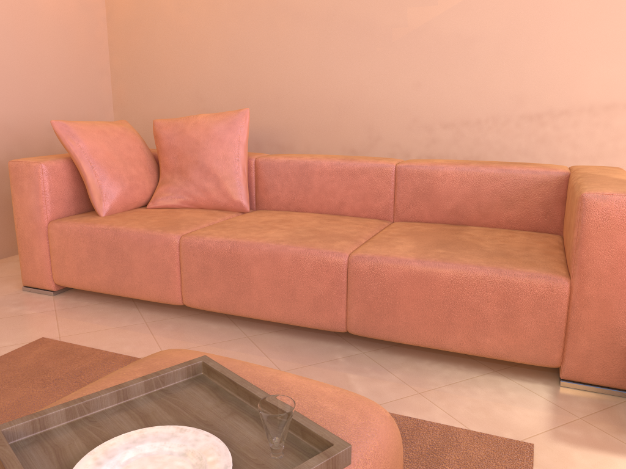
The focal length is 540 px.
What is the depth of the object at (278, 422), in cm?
87.0
